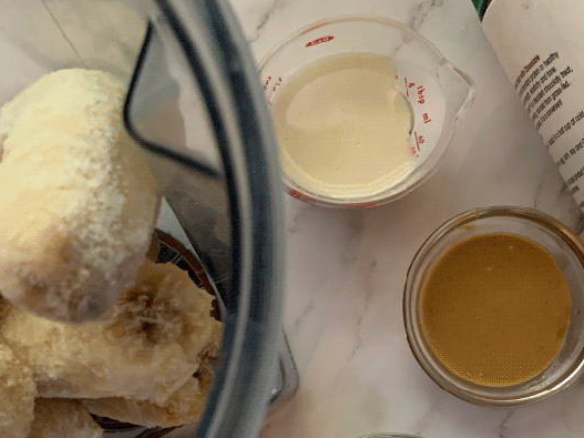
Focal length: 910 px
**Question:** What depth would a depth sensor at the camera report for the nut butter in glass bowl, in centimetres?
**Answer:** 27.6 cm

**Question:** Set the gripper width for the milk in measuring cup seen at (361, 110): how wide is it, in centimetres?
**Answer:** 6.1 cm

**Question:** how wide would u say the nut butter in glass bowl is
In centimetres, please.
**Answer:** 6.1 cm

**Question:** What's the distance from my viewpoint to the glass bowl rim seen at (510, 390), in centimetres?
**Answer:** 27.3 cm

